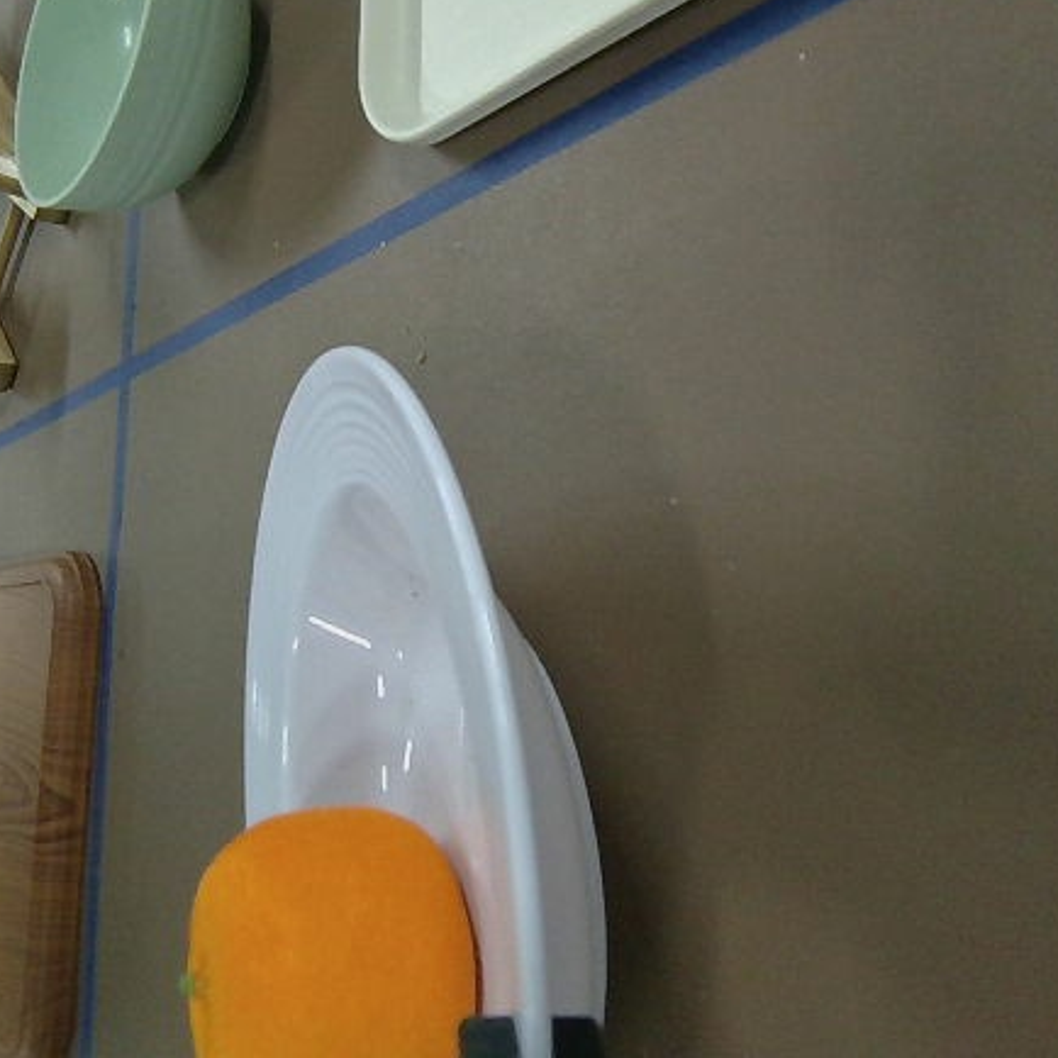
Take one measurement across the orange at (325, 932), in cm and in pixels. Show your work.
Physical span ≈ 5.6 cm
Opposite edges: (188, 932), (474, 932)
Apparent span = 474 − 188 = 286 px
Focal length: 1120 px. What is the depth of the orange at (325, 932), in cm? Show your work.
Distance = focal length × physical span ÷ apparent span = 1120 × 5.6 ÷ 286 = 21.9 cm
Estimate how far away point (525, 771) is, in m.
0.150
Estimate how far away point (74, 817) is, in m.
0.458
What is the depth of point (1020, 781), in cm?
18.0
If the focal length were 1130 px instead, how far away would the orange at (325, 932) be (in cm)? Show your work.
Distance = focal length × physical span ÷ apparent span = 1130 × 5.6 ÷ 286 = 22.1 cm
